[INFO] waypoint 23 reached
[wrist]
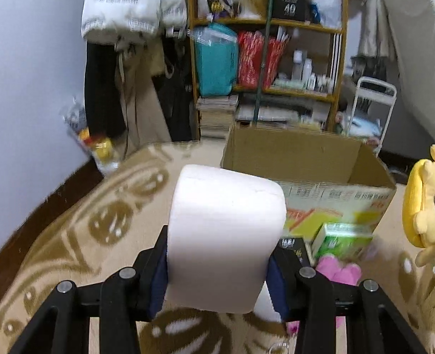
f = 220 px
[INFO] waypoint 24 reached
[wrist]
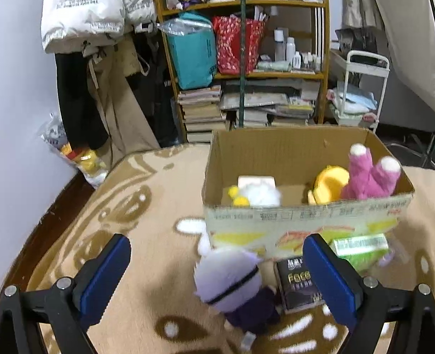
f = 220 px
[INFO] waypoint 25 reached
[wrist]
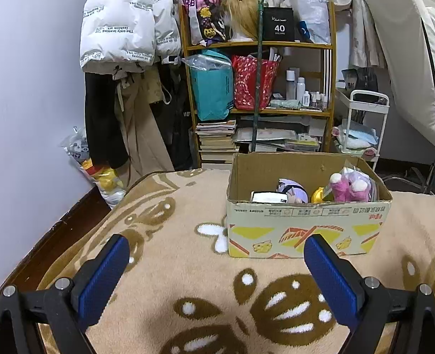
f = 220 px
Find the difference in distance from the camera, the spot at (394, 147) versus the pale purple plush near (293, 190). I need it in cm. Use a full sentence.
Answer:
The camera's distance to the spot at (394, 147) is greater than its distance to the pale purple plush near (293, 190) by 76.9 centimeters.
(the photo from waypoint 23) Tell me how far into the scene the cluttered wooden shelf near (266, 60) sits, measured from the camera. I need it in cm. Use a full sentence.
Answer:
From where the picture was taken, the cluttered wooden shelf near (266, 60) is about 83.8 centimeters away.
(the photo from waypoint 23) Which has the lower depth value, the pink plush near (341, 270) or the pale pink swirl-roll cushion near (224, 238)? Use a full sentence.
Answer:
Of the pink plush near (341, 270) and the pale pink swirl-roll cushion near (224, 238), the one in front from the camera's view is the pale pink swirl-roll cushion.
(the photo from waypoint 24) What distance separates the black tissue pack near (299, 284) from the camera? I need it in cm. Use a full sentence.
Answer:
Measured from the camera, the black tissue pack near (299, 284) is 21.3 centimeters away.
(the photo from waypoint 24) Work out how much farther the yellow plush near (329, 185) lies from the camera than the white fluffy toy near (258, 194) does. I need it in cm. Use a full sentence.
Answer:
The distance from the camera to the yellow plush near (329, 185) exceeds that to the white fluffy toy near (258, 194) by 6.7 centimeters.
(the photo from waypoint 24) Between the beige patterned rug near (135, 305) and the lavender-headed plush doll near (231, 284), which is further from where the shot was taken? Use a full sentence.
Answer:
Depth comparison of the lavender-headed plush doll near (231, 284) and the beige patterned rug near (135, 305): the farther is the beige patterned rug.
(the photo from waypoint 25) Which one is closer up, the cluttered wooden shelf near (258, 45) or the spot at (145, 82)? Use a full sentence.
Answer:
Of the cluttered wooden shelf near (258, 45) and the spot at (145, 82), the lower depth value goes to the cluttered wooden shelf near (258, 45).
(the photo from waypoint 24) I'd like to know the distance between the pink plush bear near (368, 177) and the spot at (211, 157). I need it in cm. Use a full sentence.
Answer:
The Euclidean distance from the pink plush bear near (368, 177) to the spot at (211, 157) measures 18.1 centimeters.
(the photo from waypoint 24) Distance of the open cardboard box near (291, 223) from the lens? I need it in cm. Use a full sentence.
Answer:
Seen from the camera, the open cardboard box near (291, 223) lies at a depth of 20.2 centimeters.
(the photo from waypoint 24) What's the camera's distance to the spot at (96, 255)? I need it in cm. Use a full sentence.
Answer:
The spot at (96, 255) has a depth from the camera of 29.4 centimeters.
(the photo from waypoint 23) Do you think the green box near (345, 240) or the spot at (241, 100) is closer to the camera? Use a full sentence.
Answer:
Weighing the green box near (345, 240) against the spot at (241, 100) for camera distance, the nearer is the green box near (345, 240).
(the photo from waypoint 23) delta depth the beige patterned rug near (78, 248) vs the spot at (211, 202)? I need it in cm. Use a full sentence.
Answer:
The depth gap between the spot at (211, 202) and the farther beige patterned rug near (78, 248) is 21.3 centimeters.
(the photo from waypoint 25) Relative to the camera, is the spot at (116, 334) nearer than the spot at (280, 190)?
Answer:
yes
